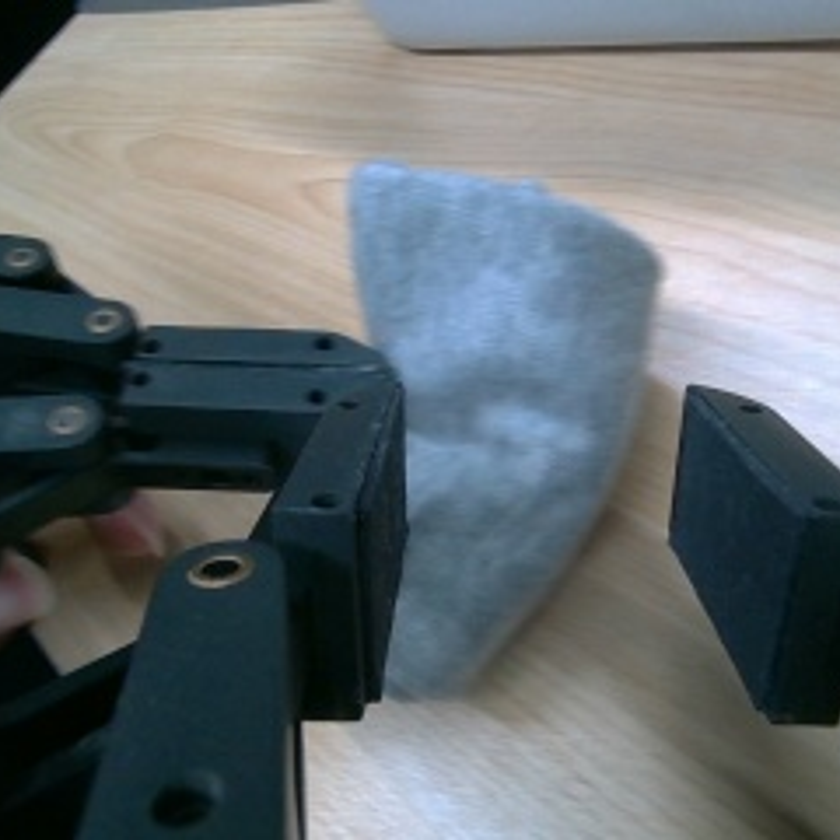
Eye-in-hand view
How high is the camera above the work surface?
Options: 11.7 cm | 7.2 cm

11.7 cm

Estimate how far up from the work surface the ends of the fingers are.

2.5 cm.

